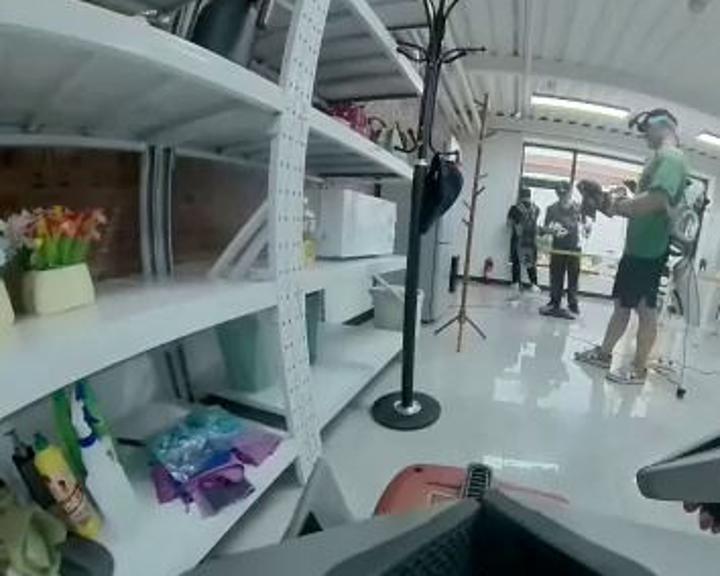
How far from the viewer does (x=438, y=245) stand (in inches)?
93.40

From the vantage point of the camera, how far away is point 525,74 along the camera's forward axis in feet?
9.090

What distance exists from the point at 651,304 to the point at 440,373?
1397 mm

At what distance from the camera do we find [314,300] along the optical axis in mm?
1246

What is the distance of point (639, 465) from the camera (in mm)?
669

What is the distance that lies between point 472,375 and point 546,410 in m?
0.475

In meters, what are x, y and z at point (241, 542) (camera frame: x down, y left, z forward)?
(0.626, 0.368, 0.673)

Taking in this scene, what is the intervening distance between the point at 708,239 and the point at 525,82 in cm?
384.2

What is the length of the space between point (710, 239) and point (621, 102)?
2775 mm

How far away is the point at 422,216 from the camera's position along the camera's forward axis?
1105 millimetres

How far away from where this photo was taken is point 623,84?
2.295 meters

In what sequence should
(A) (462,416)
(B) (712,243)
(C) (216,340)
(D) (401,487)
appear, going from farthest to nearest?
(B) (712,243), (C) (216,340), (A) (462,416), (D) (401,487)

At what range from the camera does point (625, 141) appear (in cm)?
347.4

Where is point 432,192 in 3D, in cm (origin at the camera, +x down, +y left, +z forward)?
(-34.7, -24.0, 108.6)

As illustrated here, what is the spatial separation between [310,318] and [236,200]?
0.639 meters

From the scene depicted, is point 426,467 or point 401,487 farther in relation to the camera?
point 426,467

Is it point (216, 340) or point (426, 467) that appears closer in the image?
point (426, 467)

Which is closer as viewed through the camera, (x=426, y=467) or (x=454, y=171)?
(x=426, y=467)

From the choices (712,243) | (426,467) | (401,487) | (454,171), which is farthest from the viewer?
(712,243)

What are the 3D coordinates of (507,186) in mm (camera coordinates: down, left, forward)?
(-1683, -2167, 4403)

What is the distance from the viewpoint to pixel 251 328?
3.398 ft

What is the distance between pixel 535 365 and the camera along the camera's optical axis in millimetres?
1635

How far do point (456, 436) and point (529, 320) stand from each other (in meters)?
2.105
